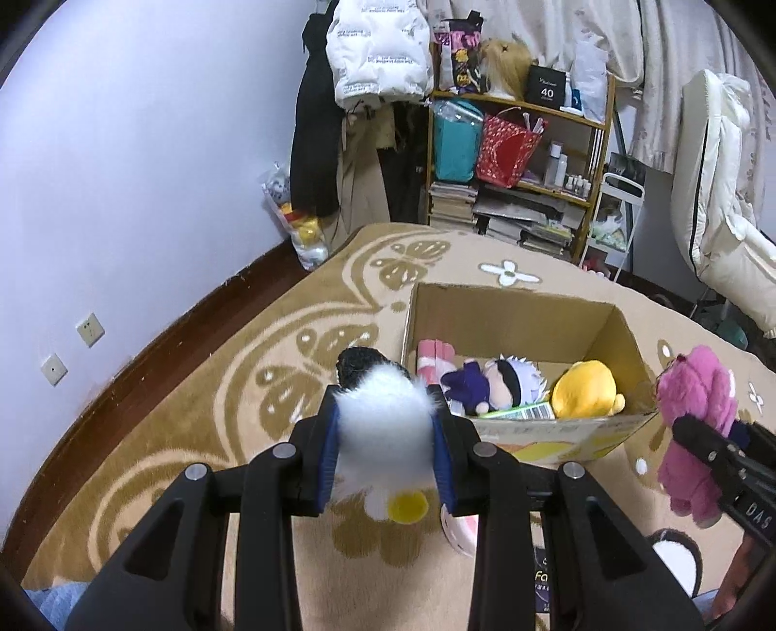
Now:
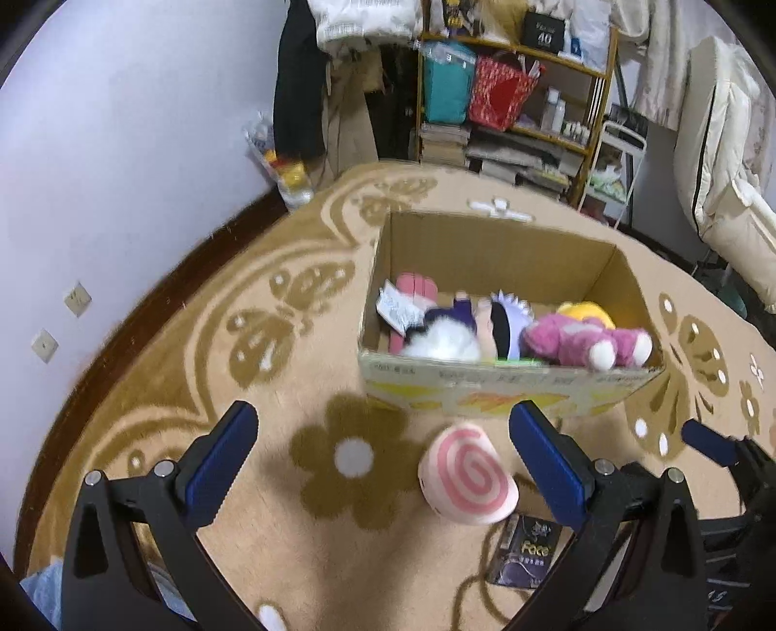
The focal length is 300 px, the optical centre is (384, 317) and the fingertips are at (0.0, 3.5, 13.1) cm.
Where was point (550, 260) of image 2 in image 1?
[555, 324]
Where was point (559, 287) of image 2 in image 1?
[564, 346]
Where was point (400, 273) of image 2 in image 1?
[422, 338]
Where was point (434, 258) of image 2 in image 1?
[453, 324]
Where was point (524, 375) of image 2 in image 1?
[535, 427]
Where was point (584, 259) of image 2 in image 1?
[586, 320]
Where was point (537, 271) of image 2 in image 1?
[545, 333]
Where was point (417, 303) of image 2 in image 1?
[438, 366]
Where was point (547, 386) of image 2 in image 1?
[555, 434]
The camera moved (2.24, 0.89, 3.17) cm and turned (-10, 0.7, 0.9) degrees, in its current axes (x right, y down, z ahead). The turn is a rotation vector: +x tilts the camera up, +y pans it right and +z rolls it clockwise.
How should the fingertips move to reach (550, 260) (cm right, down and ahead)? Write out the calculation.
Match in image 1: (555, 324)
Lens distortion: too large to triangulate
Depth ≈ 26.6 cm
Right of the camera ≈ 16.8 cm
Down from the camera ≈ -5.7 cm
From the fingertips = (right, down, depth) - fingertips = (16.8, -5.7, 26.6) - (0.0, 3.5, 13.1) = (16.8, -9.2, 13.5) cm
Between the fingers? no
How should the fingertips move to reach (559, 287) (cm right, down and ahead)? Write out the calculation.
Match in image 1: (564, 346)
Lens distortion: too large to triangulate
Depth ≈ 29.2 cm
Right of the camera ≈ 19.6 cm
Down from the camera ≈ -3.3 cm
From the fingertips = (right, down, depth) - fingertips = (19.6, -3.3, 29.2) - (0.0, 3.5, 13.1) = (19.6, -6.8, 16.1) cm
Between the fingers? no
